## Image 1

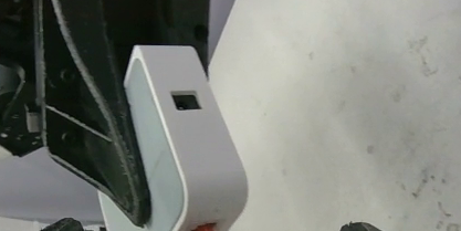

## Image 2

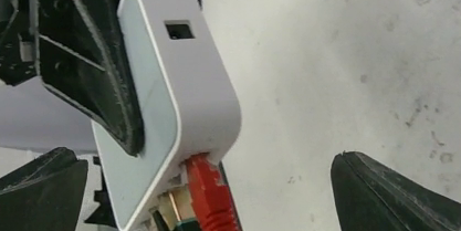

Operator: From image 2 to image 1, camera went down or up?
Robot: up
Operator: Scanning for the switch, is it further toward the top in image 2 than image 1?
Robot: yes
